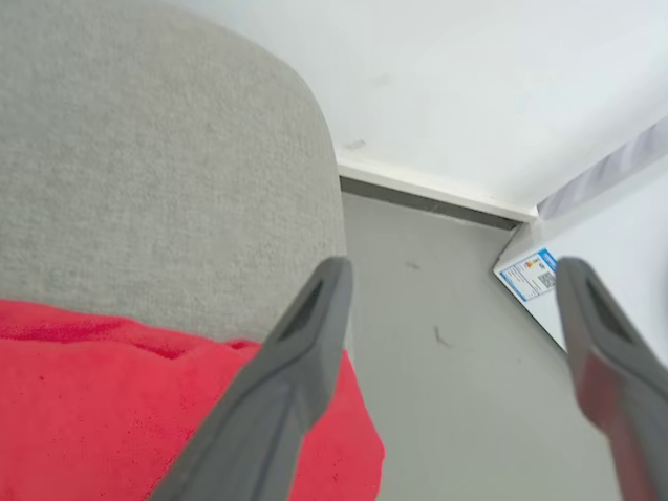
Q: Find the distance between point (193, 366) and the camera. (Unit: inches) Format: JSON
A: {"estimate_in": 9.9}
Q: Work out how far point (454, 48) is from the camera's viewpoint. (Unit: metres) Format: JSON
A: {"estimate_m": 0.517}
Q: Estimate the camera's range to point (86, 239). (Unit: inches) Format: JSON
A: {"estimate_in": 10.1}
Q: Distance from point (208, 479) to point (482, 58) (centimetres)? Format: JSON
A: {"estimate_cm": 54.5}
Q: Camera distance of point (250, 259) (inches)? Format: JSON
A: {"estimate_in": 11.6}
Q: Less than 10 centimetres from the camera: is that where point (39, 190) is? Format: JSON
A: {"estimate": false}
